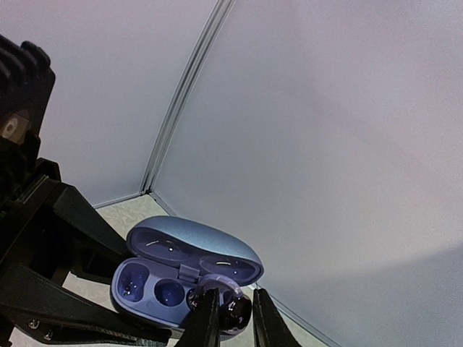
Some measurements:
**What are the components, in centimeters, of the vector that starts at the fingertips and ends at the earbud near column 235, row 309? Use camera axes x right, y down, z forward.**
(0.0, 0.0, -0.8)

